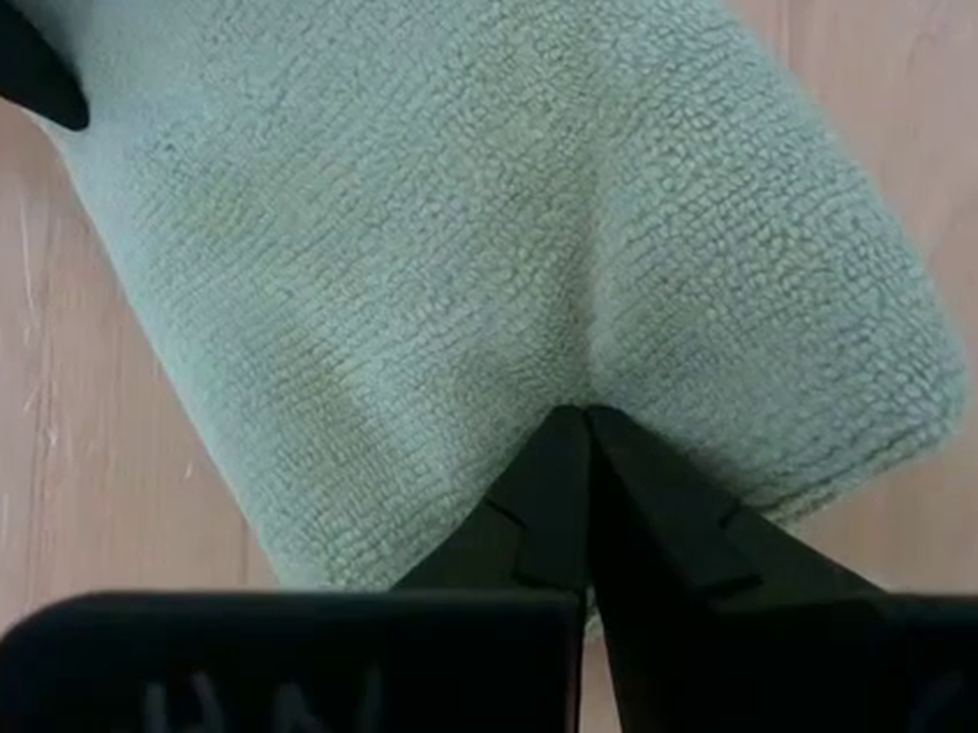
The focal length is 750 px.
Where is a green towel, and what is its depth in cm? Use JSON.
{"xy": [477, 197], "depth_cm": 11.1}
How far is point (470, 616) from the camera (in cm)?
3.5
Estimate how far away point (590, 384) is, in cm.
10.6
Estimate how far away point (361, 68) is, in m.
0.12
